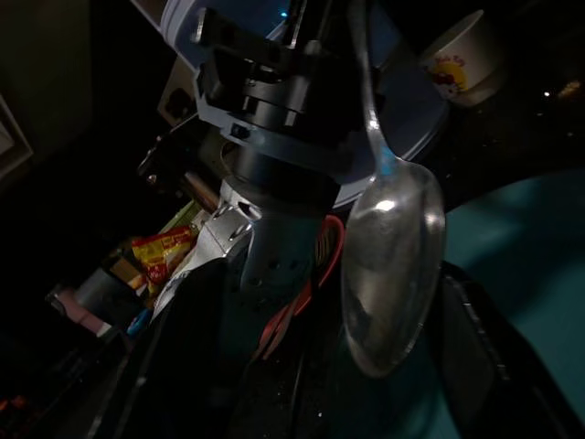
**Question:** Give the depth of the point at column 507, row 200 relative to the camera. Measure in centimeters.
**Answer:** 25.8

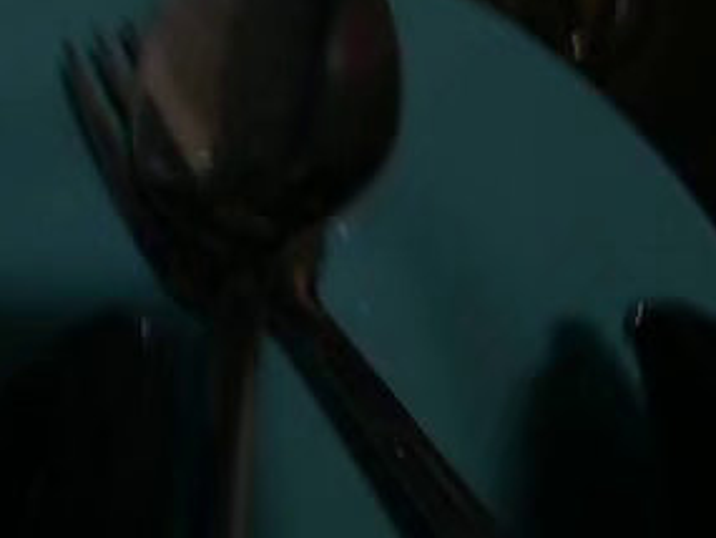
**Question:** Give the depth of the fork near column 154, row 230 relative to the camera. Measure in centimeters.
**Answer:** 13.4

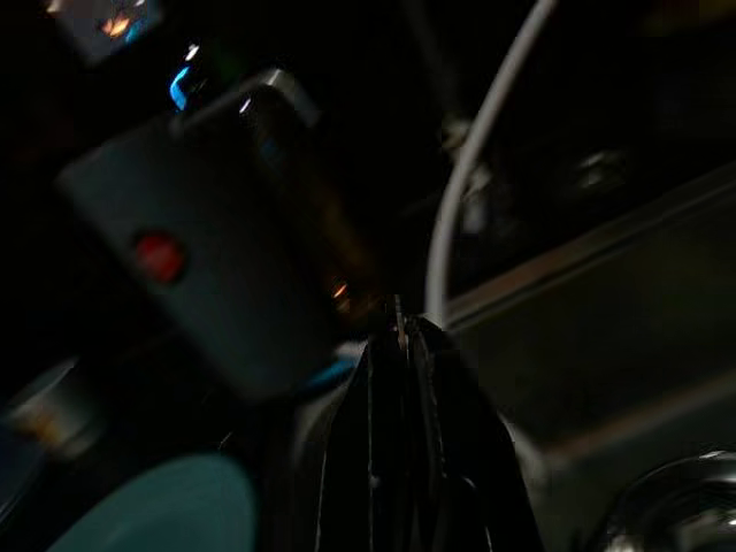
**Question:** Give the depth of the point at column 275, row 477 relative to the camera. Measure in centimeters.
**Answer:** 35.7

